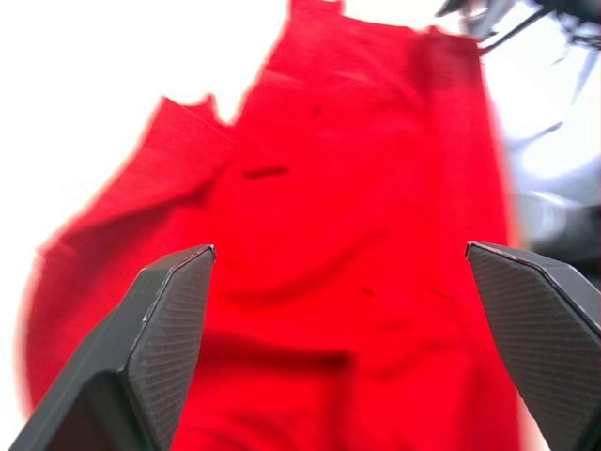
Query: Is the point at (497,175) at a shallower depth than the point at (503,265)?
1: Yes
2: No
Result: 2: No
Query: I need to know which is nearer the camera, the point at (405,203) or the point at (539,356).
1: the point at (539,356)
2: the point at (405,203)
Result: 1: the point at (539,356)
Query: From this vantage point, how far off is the point at (185,66)?
1: 28cm
2: 20cm
Result: 1: 28cm
Query: How far back from the lens is the point at (355,34)?
1: 51cm
2: 22cm
3: 78cm
4: 33cm
Result: 4: 33cm
Query: what's the real distance the point at (280,124) to the point at (405,203)
1: 48cm
2: 5cm
3: 11cm
4: 23cm
Result: 3: 11cm
Query: Along the viewing direction, how far away is the point at (280,124)?
1: 27cm
2: 44cm
Result: 1: 27cm
